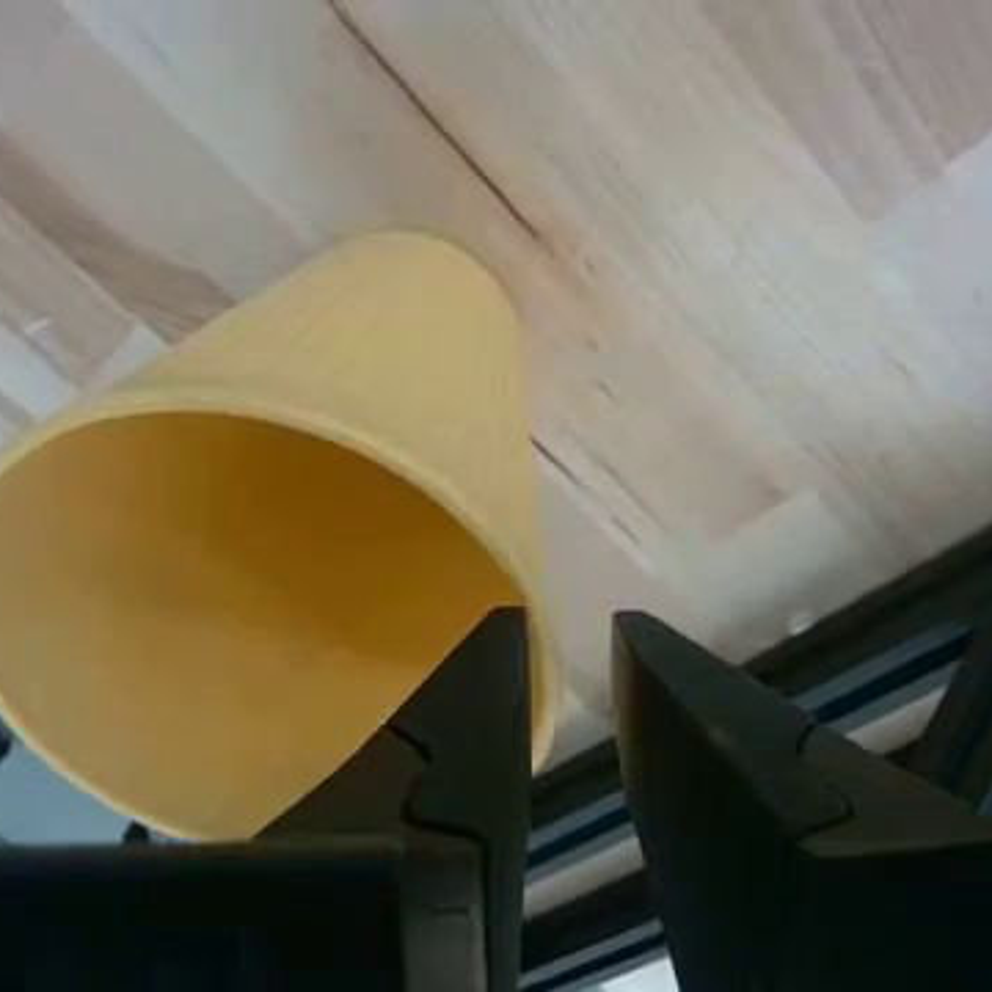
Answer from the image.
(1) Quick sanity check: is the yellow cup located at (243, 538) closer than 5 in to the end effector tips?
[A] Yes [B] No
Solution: [A] Yes
